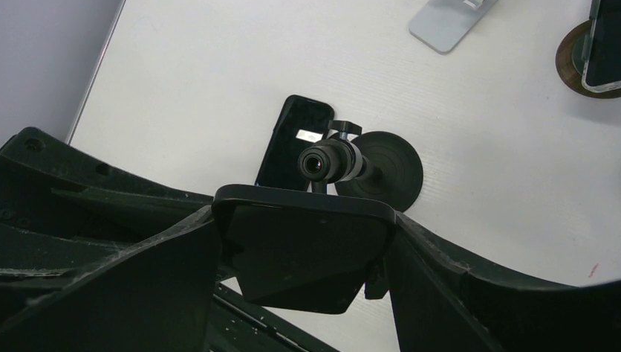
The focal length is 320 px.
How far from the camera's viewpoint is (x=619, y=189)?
341 millimetres

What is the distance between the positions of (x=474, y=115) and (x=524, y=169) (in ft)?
0.28

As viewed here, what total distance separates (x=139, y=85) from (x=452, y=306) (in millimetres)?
619

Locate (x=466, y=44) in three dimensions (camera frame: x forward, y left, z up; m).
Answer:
(0.402, -0.198, 0.166)

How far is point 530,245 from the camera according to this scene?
0.36 metres

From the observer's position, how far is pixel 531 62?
14.90 inches

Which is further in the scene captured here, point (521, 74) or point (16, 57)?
point (16, 57)

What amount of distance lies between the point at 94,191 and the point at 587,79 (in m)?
0.42

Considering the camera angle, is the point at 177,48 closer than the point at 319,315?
No

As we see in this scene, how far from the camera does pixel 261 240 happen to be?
0.13 meters

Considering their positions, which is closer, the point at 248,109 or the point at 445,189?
the point at 445,189

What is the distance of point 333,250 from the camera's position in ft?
0.43

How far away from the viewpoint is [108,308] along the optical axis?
0.06 m

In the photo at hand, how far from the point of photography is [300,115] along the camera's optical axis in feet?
1.47

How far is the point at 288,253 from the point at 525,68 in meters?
0.40

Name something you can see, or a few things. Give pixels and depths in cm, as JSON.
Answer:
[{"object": "black phone", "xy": [304, 253], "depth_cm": 13.5}]

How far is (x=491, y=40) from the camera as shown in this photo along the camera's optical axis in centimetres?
39.4

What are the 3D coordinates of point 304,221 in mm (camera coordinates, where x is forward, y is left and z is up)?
(120, 2, -17)
